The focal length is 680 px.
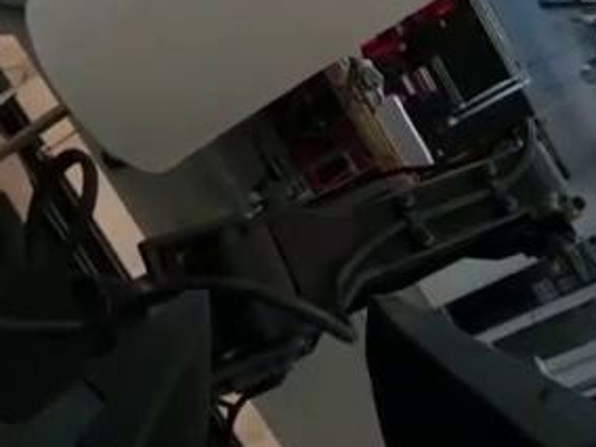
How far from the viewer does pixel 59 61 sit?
1.343 feet

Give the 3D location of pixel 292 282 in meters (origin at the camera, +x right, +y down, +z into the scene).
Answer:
(-0.004, 0.028, 0.327)

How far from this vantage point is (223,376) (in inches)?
12.87

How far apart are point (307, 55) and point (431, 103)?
326.0 cm

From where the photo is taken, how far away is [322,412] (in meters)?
3.264

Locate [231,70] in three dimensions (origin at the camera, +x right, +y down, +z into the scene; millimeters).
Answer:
(-43, -98, 430)

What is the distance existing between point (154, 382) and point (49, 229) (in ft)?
1.900

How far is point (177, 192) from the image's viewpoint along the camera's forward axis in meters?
2.841

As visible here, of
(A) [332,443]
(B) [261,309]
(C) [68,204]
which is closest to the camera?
(B) [261,309]

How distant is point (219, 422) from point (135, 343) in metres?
0.644

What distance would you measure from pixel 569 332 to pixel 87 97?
5114 mm

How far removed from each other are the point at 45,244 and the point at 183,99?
24.2 centimetres

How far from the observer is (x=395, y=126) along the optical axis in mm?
2653

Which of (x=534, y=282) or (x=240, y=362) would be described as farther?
(x=534, y=282)

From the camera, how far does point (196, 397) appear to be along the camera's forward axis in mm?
86

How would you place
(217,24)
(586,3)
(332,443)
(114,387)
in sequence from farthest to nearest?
1. (586,3)
2. (332,443)
3. (217,24)
4. (114,387)

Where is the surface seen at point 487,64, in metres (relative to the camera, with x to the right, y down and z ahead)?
(1.046, -0.893, 3.902)

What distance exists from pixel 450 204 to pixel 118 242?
468 mm

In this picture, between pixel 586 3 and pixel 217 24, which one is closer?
pixel 217 24

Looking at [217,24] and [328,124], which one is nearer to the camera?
[217,24]

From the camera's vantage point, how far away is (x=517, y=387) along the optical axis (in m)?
0.075

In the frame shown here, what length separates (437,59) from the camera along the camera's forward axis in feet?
12.445

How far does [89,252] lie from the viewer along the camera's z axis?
64.8 cm
